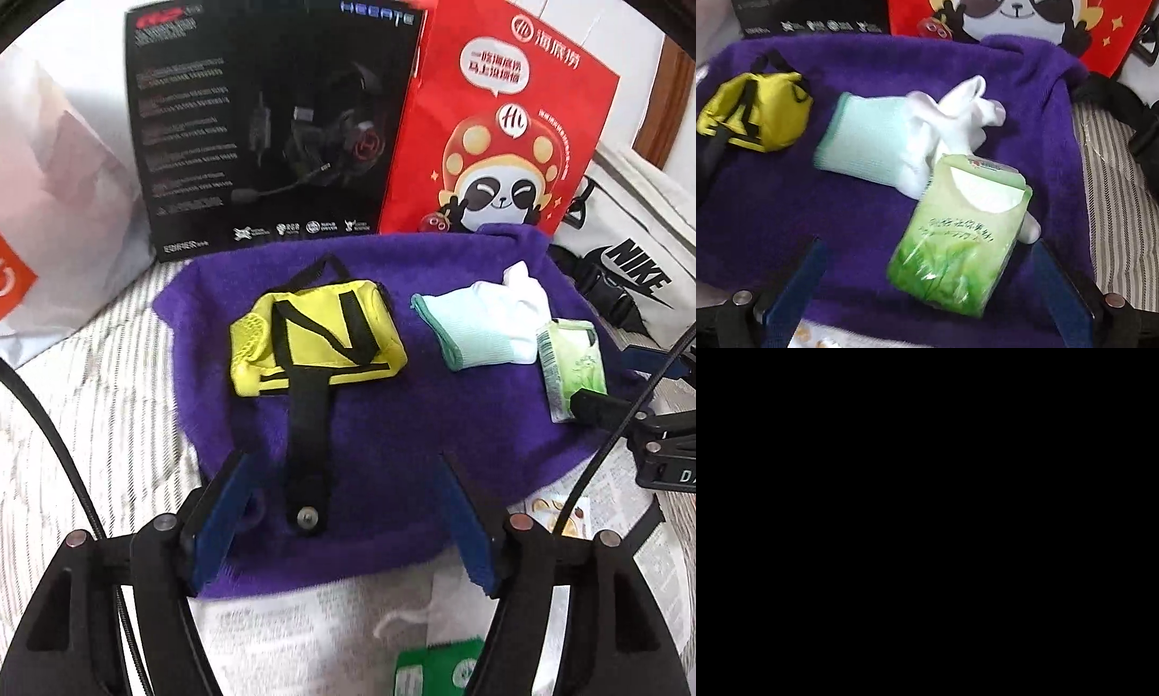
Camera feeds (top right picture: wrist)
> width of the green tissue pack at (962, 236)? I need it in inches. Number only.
2.1
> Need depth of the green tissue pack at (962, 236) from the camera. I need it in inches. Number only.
5.3
